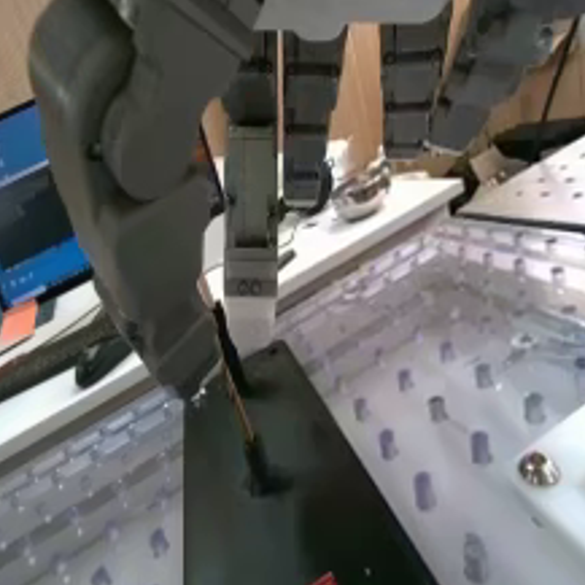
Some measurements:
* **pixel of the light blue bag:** light blue bag not visible
